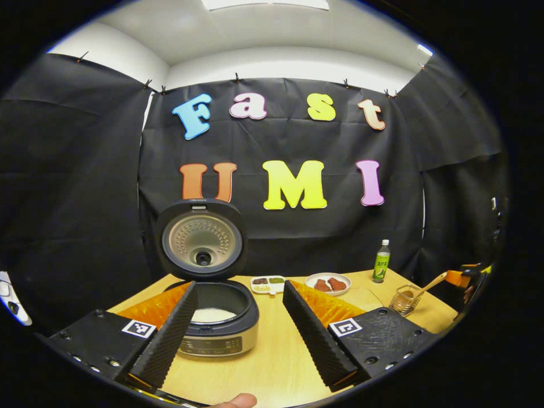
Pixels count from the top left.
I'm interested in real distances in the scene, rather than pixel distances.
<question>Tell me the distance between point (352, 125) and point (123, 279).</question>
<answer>68.9in</answer>
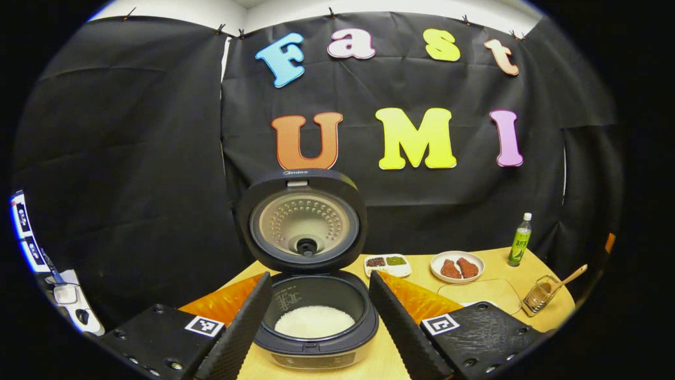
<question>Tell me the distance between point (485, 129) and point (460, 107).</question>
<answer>6.5in</answer>
